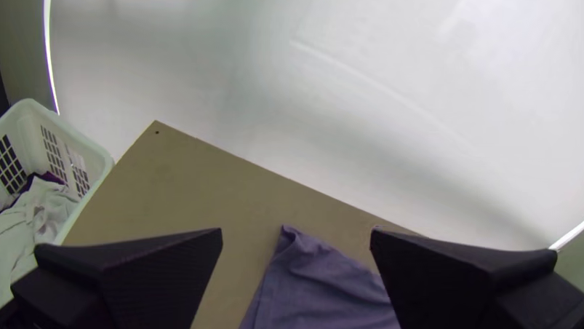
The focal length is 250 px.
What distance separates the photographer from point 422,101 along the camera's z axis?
1.179 ft

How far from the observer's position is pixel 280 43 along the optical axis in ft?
1.109

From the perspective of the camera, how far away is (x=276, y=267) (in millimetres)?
333

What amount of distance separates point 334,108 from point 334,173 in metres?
0.149

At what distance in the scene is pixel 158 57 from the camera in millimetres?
373

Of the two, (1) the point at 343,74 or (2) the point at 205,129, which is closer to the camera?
(1) the point at 343,74

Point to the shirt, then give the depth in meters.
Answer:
[327,306], 0.314 meters

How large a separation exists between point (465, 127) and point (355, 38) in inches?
10.00

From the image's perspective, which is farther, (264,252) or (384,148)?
(384,148)

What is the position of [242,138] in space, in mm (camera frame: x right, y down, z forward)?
(-95, -50, 473)

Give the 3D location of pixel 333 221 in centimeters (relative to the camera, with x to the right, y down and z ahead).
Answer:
(7.3, 10.1, 43.3)

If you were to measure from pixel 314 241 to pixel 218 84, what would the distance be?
0.303m

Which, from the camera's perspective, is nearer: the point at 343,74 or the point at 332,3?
the point at 332,3

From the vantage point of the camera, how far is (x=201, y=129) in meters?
0.473

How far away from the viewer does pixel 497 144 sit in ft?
1.228

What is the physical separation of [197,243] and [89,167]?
0.462 meters

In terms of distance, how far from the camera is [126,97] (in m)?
0.439

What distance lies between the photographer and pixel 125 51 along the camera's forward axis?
1.193 ft

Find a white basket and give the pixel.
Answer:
(72, 142)
